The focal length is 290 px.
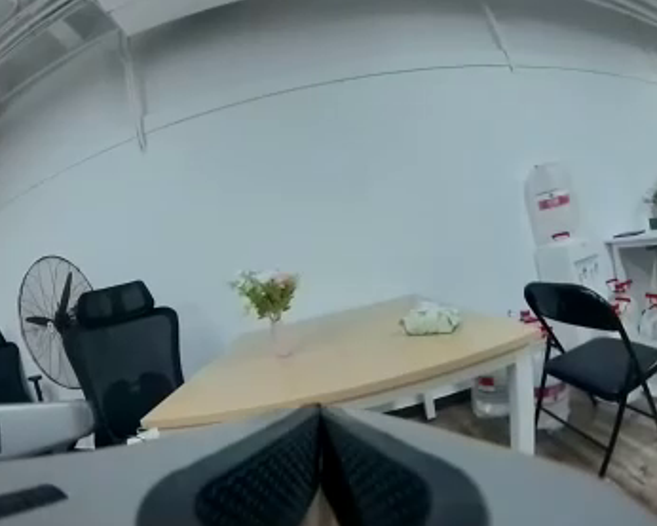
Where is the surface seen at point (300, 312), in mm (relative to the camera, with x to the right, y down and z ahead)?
(-153, 273, 1560)

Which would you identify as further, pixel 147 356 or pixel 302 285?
pixel 302 285

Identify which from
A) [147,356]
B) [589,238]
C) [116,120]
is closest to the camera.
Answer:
[147,356]

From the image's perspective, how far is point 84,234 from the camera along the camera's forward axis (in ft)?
5.150

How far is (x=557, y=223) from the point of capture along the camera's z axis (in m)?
1.383

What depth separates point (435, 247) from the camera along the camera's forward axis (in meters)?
1.570

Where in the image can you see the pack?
(428,321)

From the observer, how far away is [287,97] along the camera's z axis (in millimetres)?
1592

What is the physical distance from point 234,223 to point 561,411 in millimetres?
1945

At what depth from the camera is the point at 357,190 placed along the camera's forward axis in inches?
62.14

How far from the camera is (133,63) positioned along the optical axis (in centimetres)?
153.4

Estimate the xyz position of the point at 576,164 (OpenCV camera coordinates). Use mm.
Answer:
(1737, -706, 1581)

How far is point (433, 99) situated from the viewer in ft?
5.221

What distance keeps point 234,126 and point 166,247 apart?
0.828 m

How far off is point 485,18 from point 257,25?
1673 mm

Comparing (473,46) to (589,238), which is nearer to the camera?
(589,238)

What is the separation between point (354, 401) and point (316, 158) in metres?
1.355

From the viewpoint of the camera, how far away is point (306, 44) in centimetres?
160.4
